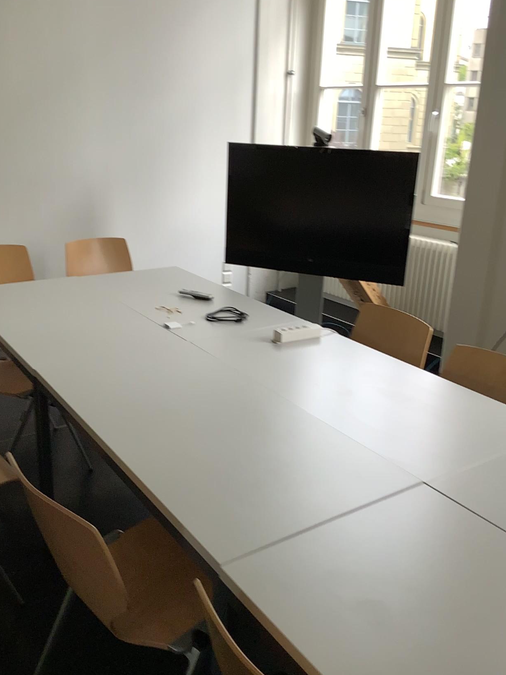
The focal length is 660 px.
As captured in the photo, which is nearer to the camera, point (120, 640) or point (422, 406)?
point (120, 640)

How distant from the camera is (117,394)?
6.74ft

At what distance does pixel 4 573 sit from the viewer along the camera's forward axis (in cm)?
226

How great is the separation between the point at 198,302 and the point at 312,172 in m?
1.66

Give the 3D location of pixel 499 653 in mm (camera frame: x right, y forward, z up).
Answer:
(417, 1133, -533)

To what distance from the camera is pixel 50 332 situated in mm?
2561

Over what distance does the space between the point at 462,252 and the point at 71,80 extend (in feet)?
8.94

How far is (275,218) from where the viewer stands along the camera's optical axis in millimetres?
4464

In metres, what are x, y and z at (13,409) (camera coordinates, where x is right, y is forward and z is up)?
(-1.16, 3.18, -0.35)

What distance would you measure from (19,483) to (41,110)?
119 inches

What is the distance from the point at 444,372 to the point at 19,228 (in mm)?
3074

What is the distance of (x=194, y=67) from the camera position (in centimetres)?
472

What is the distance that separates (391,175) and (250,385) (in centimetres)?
244

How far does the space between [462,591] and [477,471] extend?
19.0 inches

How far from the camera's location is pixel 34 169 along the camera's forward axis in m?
4.27

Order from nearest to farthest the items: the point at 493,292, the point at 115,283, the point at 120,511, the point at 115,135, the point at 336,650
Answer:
1. the point at 336,650
2. the point at 120,511
3. the point at 115,283
4. the point at 493,292
5. the point at 115,135

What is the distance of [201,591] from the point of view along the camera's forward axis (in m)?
1.31

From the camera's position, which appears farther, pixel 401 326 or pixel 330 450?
pixel 401 326

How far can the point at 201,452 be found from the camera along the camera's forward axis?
1.73 meters

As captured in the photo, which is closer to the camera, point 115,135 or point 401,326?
point 401,326

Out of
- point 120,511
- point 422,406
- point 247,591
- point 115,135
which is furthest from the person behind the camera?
point 115,135

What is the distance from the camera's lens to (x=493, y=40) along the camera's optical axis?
3.34m

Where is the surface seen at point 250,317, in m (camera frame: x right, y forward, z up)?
(-0.01, 2.89, 0.09)
